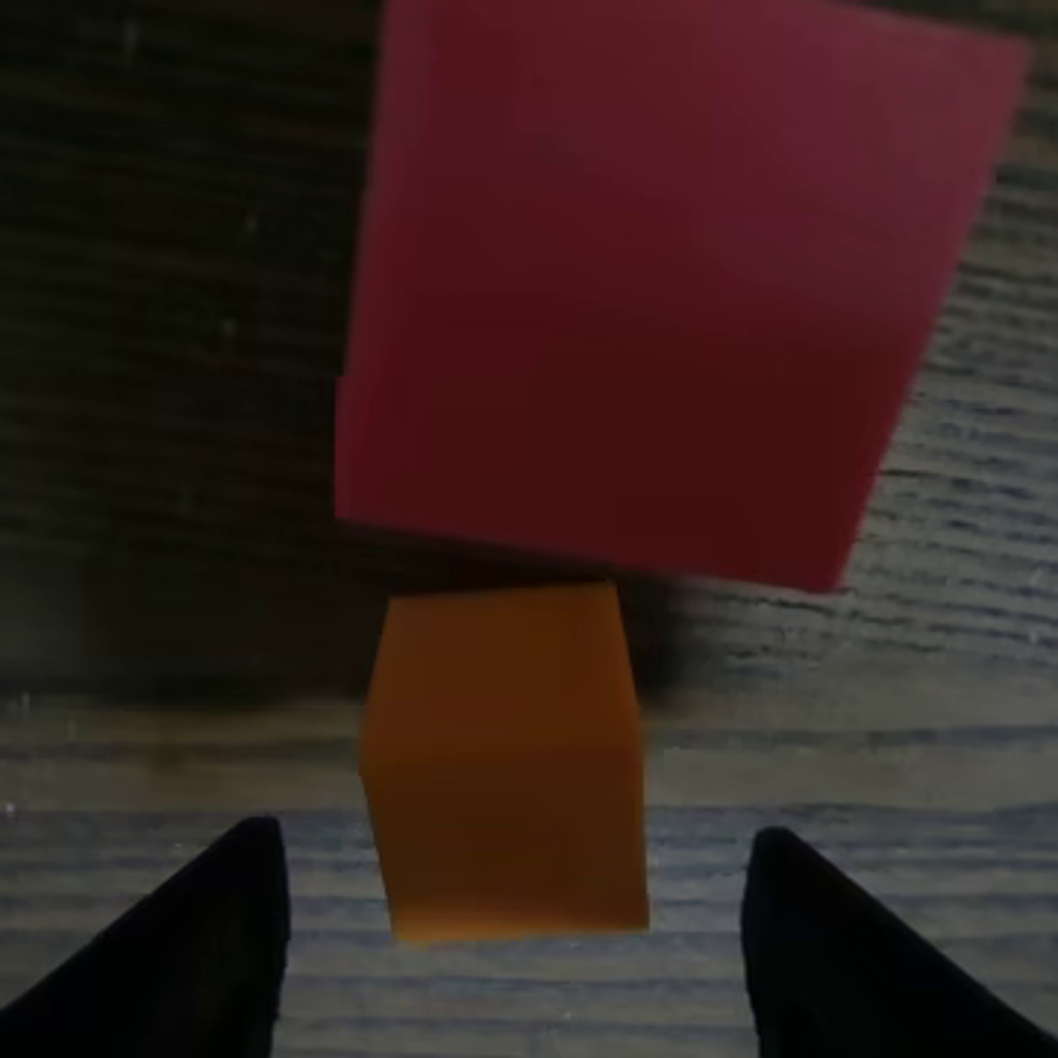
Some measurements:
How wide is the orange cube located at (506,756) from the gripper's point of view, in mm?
about 26 millimetres
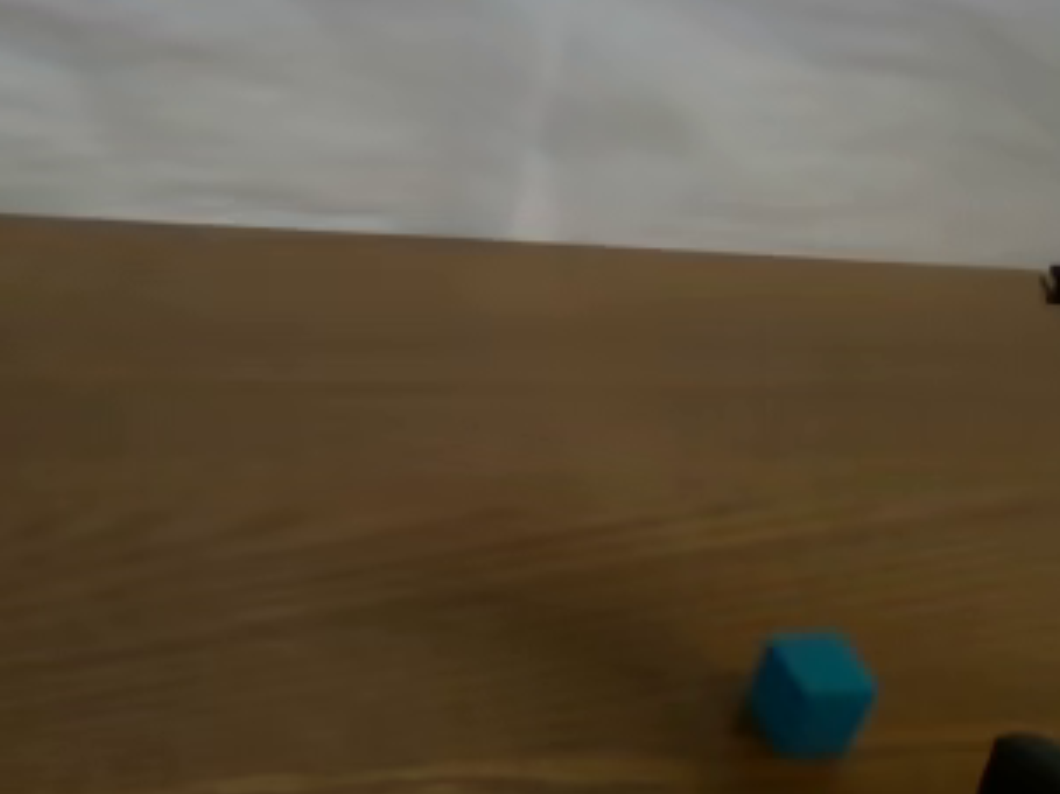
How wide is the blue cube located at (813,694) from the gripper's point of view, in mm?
about 39 millimetres
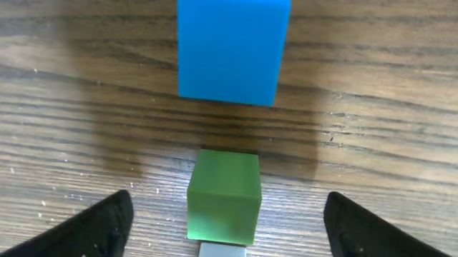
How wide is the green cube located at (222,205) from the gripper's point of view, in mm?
about 26 millimetres
